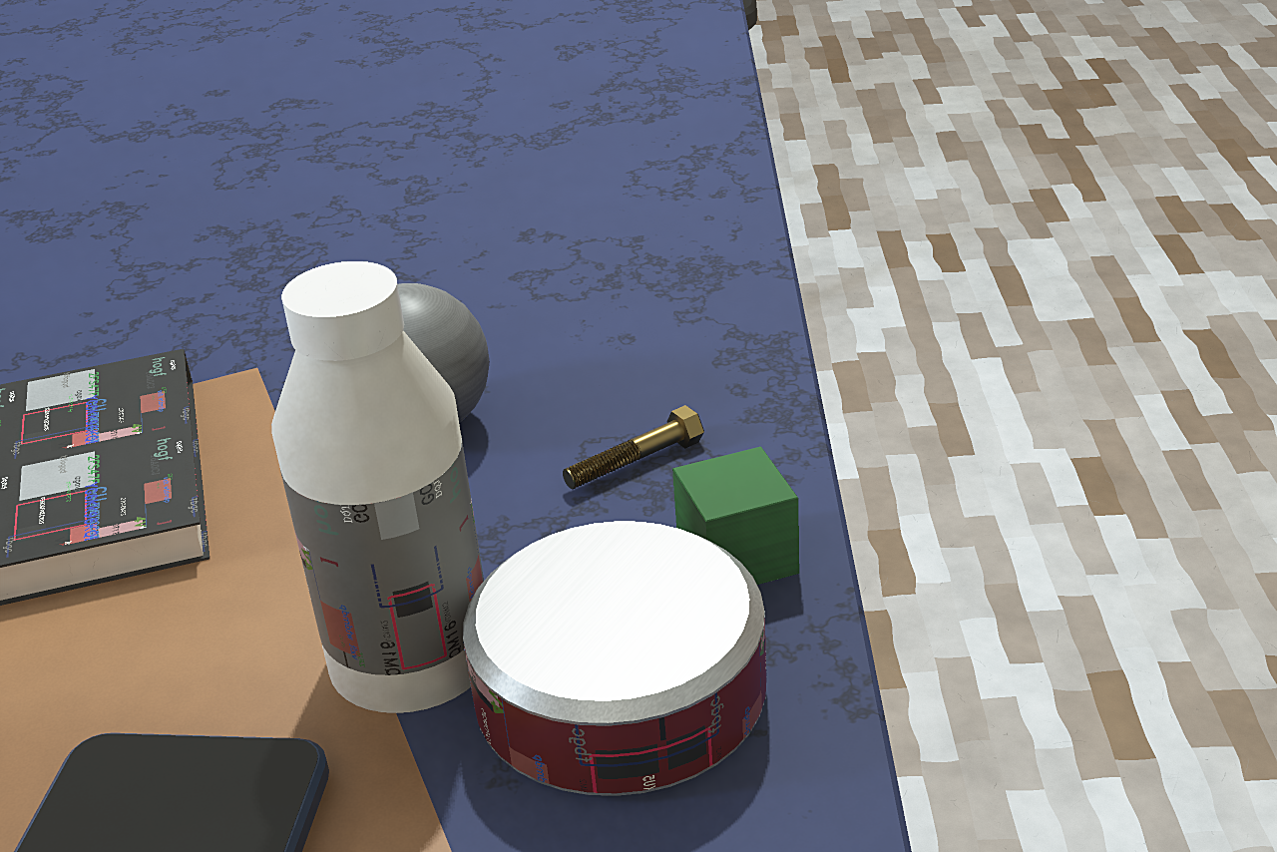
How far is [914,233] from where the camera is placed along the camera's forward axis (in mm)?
2394

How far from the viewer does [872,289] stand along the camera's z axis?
7.415 feet

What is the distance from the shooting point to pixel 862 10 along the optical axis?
3223mm

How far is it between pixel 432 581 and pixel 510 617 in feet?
0.078

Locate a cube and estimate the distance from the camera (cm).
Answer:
[741,511], 48.2 cm

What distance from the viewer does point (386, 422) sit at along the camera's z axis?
1.355ft

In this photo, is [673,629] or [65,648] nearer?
[673,629]

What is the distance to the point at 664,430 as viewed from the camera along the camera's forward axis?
0.558m

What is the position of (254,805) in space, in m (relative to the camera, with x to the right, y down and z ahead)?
(-0.103, 0.102, 0.424)

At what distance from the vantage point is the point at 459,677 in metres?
0.464

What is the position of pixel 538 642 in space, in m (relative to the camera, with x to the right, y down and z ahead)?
(-0.027, 0.059, 0.431)

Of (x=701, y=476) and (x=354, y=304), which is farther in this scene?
(x=701, y=476)

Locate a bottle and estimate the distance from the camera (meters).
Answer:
(376, 492), 0.418 meters

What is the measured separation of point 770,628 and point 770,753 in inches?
2.07

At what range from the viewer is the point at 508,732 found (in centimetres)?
42.7

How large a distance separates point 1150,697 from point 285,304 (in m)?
1.322

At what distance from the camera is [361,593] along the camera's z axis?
43.7 centimetres

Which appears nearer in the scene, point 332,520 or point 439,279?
point 332,520

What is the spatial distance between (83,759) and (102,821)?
0.087 feet
